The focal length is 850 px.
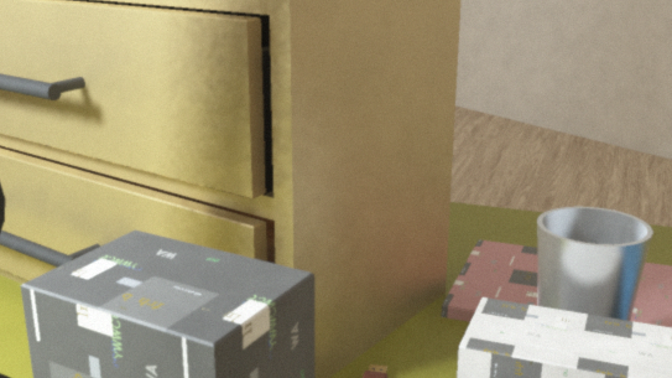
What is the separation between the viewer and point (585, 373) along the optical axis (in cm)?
44.8

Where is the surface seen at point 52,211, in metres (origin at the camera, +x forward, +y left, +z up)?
(0.629, 0.215, -0.017)

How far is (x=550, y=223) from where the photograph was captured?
56.1 cm

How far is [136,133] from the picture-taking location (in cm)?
54.8

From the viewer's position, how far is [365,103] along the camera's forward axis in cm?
54.5

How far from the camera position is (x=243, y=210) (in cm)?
52.7

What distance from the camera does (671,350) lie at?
1.535 ft

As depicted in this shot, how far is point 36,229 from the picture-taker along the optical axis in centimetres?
64.9

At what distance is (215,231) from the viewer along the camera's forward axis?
52.9 cm

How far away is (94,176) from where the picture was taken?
0.60 m

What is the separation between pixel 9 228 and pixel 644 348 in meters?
0.48

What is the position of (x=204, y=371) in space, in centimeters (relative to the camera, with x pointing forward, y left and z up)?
(26.9, 4.2, -5.8)

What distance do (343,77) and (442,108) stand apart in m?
0.14

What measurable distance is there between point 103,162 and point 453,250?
0.34 metres

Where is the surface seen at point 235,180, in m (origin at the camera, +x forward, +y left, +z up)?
(0.507, 0.060, 0.005)
